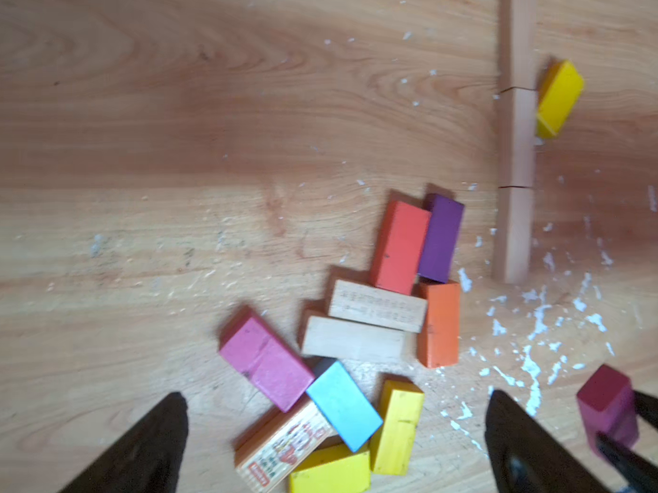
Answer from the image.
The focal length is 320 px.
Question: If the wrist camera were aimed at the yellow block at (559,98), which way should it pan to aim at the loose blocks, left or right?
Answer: Left.

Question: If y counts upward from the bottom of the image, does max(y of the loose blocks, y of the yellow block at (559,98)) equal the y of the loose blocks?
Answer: No.

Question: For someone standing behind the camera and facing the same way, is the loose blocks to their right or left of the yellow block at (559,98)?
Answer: Left.

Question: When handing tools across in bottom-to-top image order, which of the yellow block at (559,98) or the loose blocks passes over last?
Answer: The yellow block.

